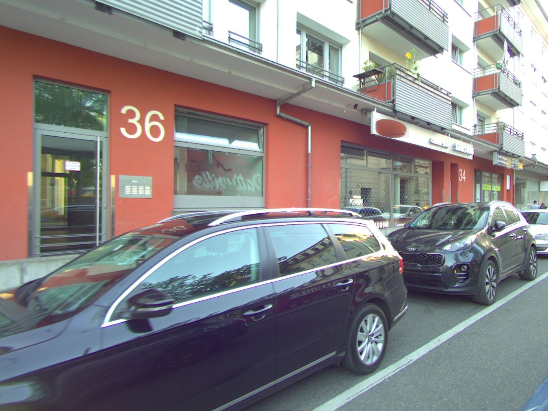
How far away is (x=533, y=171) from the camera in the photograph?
25.2 m

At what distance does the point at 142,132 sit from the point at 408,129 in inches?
307

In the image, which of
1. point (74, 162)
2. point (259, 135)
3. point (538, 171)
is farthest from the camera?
point (538, 171)

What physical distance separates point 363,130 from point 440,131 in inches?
152

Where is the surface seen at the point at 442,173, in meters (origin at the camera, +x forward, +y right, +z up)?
(15.06, 7.64, 1.40)

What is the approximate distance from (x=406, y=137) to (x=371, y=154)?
3.26m

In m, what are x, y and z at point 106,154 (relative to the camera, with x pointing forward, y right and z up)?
(6.19, -2.98, 0.87)

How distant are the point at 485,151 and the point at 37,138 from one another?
61.0 feet

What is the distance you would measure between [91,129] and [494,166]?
20465 millimetres

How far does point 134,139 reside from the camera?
20.9 feet

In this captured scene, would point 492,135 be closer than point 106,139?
No

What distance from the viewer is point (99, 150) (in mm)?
5914

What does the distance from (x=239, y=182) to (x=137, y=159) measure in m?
3.32

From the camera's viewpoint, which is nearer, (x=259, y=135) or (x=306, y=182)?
(x=259, y=135)

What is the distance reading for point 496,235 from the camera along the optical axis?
18.5 feet

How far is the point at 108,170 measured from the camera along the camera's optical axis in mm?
6209

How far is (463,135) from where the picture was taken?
1335 centimetres

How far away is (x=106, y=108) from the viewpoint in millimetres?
6162

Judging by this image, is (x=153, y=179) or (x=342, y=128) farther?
(x=342, y=128)

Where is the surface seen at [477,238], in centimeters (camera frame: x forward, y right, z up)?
(525, 323, -50)

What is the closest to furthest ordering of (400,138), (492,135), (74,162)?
(74,162)
(400,138)
(492,135)

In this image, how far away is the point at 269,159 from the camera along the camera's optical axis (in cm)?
845

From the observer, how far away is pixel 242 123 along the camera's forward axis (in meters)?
8.25
